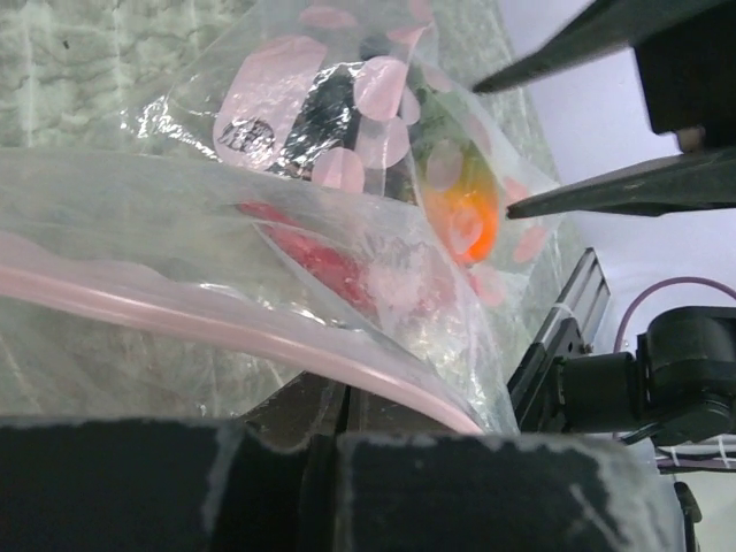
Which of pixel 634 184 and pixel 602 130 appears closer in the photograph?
pixel 634 184

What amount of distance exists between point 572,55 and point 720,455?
665 millimetres

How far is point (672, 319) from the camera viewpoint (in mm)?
356

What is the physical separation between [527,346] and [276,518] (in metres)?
0.390

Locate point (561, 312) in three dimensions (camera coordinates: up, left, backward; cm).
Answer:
(-3.6, -19.5, -49.3)

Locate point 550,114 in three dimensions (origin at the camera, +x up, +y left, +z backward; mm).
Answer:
(200, -226, -608)

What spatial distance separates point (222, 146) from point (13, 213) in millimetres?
77

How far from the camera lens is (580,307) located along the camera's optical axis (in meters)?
0.542

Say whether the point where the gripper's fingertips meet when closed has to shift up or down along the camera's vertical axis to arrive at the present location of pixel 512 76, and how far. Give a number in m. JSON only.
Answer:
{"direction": "up", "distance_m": 0.085}

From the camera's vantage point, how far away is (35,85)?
6.30 inches

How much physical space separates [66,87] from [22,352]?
0.292 ft

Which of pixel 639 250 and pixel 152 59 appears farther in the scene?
pixel 639 250

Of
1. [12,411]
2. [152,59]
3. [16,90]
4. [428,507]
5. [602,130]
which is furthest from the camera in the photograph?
[602,130]

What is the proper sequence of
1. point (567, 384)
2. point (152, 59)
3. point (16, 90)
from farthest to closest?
point (567, 384)
point (152, 59)
point (16, 90)

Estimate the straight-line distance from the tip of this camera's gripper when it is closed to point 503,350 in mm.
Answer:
250

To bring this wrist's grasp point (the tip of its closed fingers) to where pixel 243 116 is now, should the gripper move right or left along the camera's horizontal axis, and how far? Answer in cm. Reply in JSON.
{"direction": "left", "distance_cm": 4.7}

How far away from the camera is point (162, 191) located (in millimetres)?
184

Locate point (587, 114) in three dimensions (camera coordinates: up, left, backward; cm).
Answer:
(19.3, -26.3, -58.6)

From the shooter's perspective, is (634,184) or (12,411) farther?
(634,184)

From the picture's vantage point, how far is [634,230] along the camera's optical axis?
2.021 ft

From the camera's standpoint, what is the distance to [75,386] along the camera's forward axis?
14.8 cm

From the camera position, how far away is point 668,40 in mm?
159

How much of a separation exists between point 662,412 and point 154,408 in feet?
1.071

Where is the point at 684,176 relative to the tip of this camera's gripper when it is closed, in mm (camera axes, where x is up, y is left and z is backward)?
(50, -104, -6)

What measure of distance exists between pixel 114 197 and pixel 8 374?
66 millimetres

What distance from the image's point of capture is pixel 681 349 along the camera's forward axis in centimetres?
33.4

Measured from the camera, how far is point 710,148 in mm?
162
